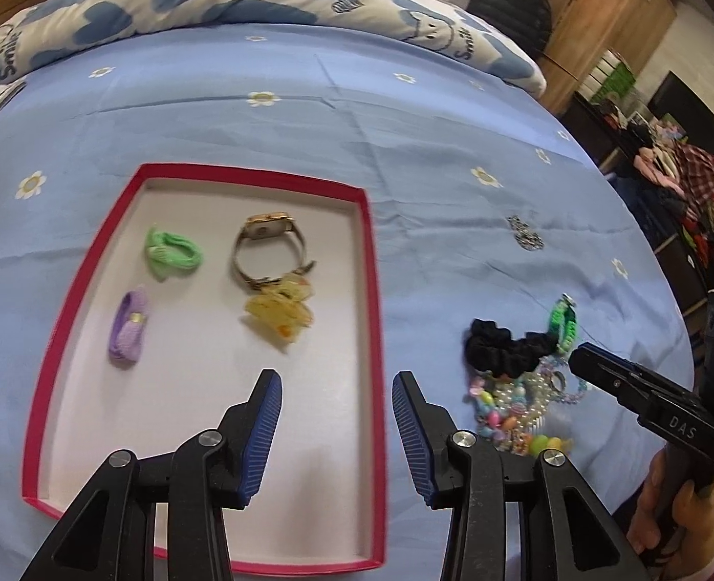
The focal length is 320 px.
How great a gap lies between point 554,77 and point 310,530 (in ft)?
8.169

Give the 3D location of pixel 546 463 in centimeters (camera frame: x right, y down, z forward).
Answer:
(5.1, 4.5, 6.3)

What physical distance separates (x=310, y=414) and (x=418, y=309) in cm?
12.0

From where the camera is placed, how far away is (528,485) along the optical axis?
63 mm

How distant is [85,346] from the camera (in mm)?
153

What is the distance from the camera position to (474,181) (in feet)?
1.285

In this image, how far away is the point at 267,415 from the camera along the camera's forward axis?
3.68 inches

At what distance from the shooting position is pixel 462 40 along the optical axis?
2.262 feet

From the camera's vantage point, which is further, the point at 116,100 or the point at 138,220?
the point at 116,100

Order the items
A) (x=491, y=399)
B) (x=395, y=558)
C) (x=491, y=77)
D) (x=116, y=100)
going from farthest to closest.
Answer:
(x=491, y=77) > (x=116, y=100) > (x=491, y=399) > (x=395, y=558)

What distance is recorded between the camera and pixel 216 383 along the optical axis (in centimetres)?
17.5

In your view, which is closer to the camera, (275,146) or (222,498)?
(222,498)

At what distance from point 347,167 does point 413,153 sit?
0.107 metres

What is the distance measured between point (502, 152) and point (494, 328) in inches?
15.62

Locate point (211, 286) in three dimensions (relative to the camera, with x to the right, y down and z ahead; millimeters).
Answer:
(-103, -4, 209)

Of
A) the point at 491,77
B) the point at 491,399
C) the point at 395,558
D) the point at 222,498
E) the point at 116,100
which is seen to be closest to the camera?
the point at 222,498

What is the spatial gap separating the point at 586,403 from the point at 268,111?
0.495m

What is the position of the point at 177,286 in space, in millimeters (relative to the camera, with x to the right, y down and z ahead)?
(-128, -4, 200)

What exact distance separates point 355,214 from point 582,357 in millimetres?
218

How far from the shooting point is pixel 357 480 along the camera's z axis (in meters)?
0.167

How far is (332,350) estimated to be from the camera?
0.210 metres

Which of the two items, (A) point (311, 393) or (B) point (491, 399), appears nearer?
(A) point (311, 393)

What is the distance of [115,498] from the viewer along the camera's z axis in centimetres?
4.5
